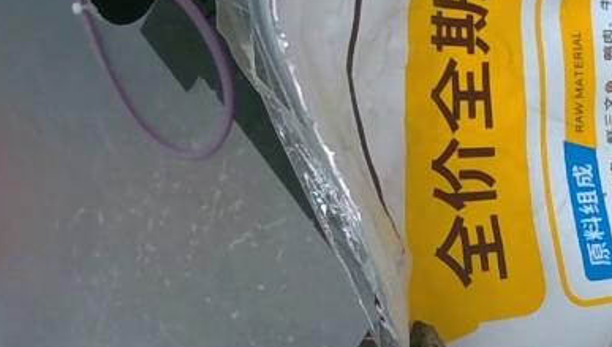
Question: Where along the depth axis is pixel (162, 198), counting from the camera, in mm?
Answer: 554 mm or so.

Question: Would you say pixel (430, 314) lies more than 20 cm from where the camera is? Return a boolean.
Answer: False

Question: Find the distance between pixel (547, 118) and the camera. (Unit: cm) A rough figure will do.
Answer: Somewhere near 15 cm.

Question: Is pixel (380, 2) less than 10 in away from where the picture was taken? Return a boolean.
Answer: True

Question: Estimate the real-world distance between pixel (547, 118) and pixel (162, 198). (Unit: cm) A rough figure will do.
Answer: Estimated: 43 cm.

